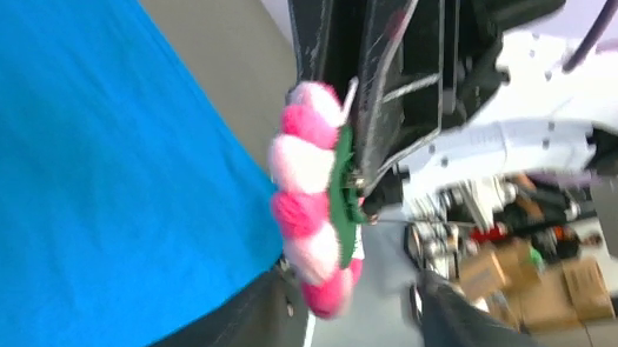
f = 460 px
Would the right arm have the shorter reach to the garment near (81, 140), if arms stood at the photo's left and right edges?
no
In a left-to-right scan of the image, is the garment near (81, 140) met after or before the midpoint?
before
